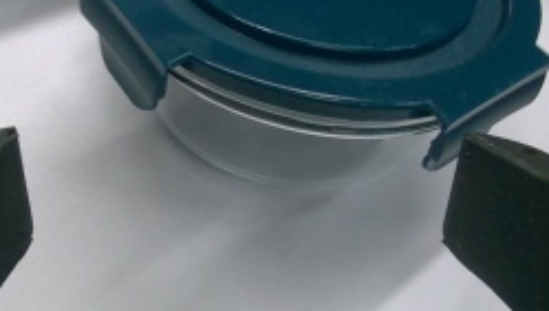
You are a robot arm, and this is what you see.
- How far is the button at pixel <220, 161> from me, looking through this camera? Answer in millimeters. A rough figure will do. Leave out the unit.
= not in view
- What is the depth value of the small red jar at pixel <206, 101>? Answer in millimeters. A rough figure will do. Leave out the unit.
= not in this picture
